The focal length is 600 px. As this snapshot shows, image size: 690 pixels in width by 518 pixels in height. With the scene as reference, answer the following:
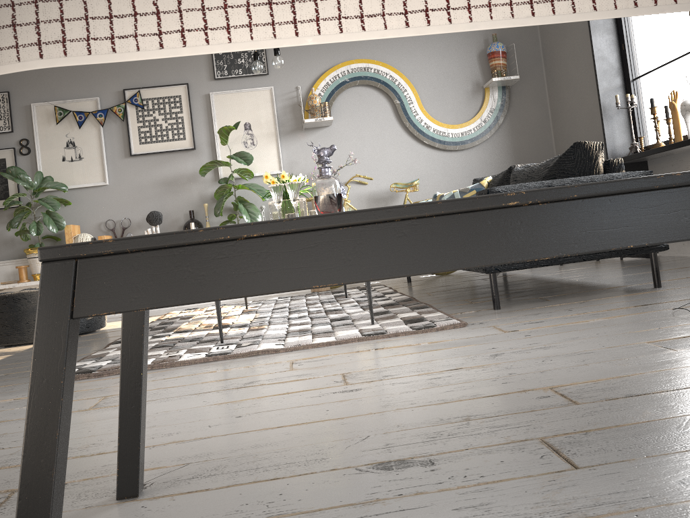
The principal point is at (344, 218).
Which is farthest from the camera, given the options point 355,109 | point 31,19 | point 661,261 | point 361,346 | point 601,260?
point 355,109

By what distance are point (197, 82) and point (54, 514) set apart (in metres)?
5.11

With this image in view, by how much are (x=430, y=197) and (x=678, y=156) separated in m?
2.06

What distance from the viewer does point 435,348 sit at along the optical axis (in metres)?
2.12

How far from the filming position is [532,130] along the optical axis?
5.68 m

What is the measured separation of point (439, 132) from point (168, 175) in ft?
8.27

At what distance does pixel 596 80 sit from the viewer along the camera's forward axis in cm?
475

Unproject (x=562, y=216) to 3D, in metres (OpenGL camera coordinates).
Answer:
(0.28, 0.00, -0.78)

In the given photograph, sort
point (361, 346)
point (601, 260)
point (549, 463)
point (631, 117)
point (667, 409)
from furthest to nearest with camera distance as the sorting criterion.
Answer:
point (601, 260)
point (631, 117)
point (361, 346)
point (667, 409)
point (549, 463)

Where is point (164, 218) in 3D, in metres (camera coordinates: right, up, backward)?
(-1.63, -0.01, -5.36)

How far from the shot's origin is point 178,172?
17.7ft

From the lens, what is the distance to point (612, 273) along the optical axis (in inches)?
151

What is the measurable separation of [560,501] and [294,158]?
476cm

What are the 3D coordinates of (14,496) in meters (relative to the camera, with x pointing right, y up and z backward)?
(-0.65, -0.55, -1.17)

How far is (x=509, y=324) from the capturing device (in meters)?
2.43

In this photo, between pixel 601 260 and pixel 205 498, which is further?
pixel 601 260

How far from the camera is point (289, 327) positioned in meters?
3.01

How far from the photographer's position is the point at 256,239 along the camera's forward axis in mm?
743

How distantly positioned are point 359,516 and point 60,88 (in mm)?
5366

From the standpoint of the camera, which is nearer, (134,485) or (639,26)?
(134,485)

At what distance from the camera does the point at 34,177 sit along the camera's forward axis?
4.96 meters

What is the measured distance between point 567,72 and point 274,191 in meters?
3.48

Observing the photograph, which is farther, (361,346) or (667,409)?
(361,346)
